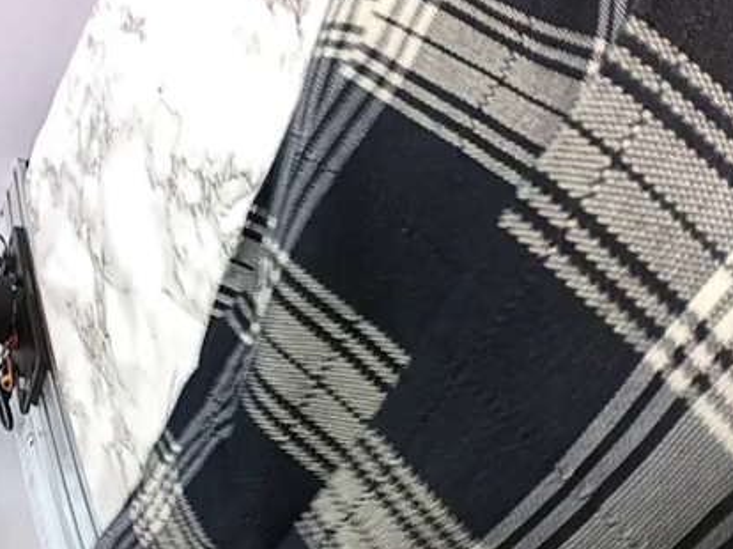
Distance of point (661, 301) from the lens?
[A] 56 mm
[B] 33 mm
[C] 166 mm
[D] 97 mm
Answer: D
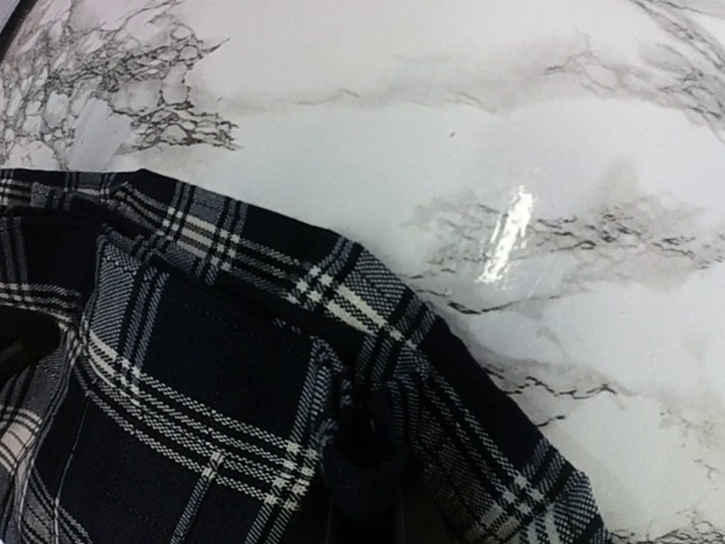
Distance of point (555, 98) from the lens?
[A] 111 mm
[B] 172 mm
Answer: A
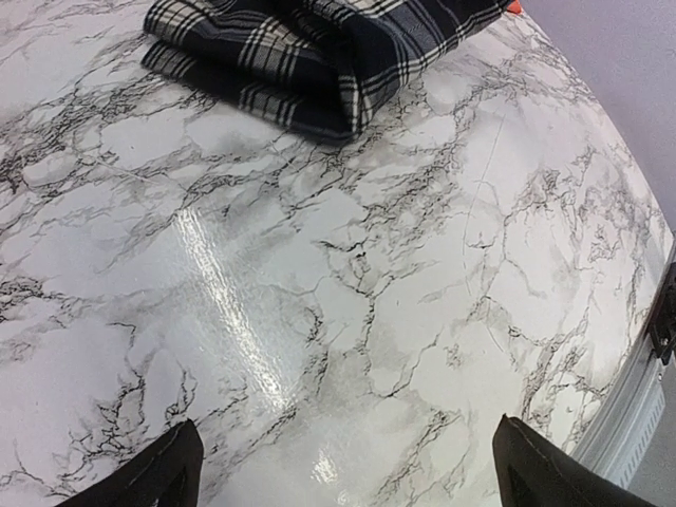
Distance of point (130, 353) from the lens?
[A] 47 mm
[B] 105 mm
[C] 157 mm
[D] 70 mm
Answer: C
